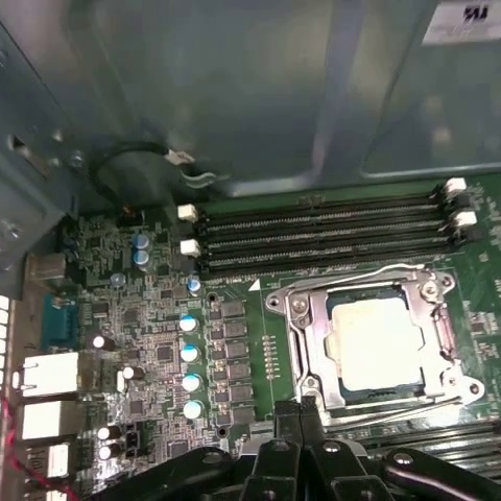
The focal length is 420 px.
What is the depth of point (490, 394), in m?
0.206
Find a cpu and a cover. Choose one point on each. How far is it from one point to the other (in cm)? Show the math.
Cpu: pixel (375, 339), depth ≈ 20.5 cm
Cover: pixel (440, 335), depth ≈ 20.9 cm
Difference across the image ≈ 3.4 cm
Depth difference = 20.9 − 20.5 = 0.4 cm
Straight-line distance = √(difference across the image² + depth difference²) = √(3.4² + 0.4²) = 3.4 cm
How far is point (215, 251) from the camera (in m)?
0.223
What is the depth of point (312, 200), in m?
0.238
